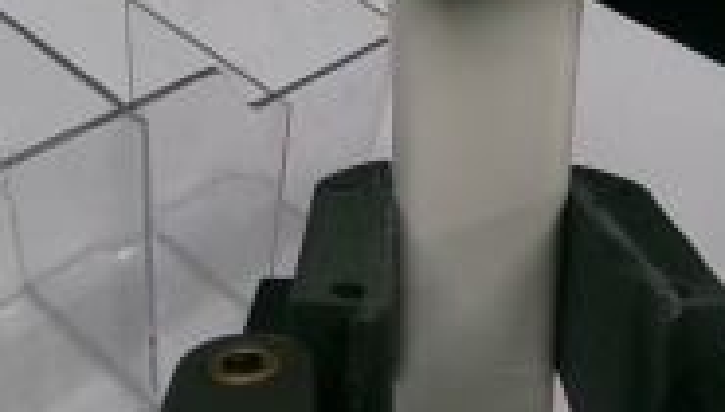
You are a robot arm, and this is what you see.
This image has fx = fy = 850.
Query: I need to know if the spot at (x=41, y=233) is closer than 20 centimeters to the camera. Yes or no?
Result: yes
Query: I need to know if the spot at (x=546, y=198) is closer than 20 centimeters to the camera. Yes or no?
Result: yes
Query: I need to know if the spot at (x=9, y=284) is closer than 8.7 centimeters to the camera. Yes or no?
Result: no
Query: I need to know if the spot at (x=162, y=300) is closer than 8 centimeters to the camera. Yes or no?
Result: no
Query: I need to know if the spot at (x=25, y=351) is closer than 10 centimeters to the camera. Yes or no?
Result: no
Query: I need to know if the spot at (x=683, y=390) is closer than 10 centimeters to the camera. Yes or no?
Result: yes
